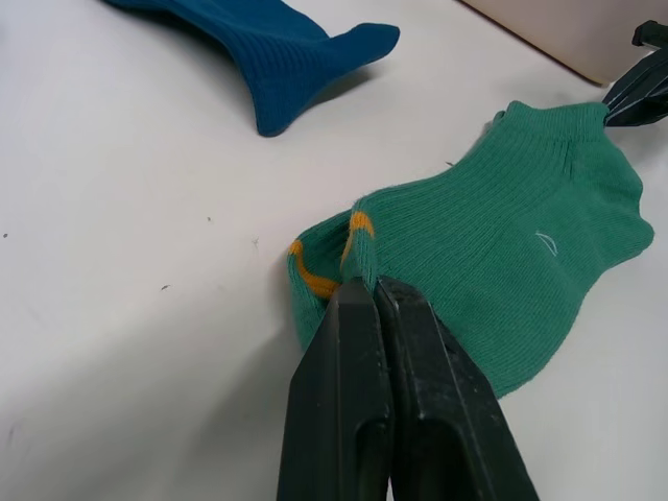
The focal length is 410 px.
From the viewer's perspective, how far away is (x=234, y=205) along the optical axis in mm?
143

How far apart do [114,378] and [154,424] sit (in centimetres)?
1.5

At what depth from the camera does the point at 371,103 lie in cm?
21.3

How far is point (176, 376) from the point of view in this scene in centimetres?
10.5

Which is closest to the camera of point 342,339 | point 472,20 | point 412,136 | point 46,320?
point 342,339

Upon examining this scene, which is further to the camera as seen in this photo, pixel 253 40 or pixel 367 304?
pixel 253 40

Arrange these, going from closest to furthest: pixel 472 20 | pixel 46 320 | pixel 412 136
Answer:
1. pixel 46 320
2. pixel 412 136
3. pixel 472 20

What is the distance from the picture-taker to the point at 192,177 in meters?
0.15

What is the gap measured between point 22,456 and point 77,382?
0.02 meters

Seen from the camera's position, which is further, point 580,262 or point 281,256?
point 580,262

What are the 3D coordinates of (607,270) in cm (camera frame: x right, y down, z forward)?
(13.2, 1.3, 19.6)

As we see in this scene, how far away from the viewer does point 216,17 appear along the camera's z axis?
0.577 ft

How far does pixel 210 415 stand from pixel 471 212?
0.380 ft

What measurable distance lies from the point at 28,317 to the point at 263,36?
13.5 centimetres

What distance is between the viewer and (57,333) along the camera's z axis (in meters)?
0.10

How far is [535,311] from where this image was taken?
14.0 centimetres

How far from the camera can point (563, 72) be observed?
345 millimetres

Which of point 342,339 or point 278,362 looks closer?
point 342,339

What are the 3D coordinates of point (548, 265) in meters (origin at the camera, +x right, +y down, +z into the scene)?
(0.081, 0.008, 0.154)

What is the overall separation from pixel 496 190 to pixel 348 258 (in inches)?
3.88

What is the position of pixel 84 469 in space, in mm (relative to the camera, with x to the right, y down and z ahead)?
(-54, 49, 89)

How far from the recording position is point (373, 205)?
13.9 cm
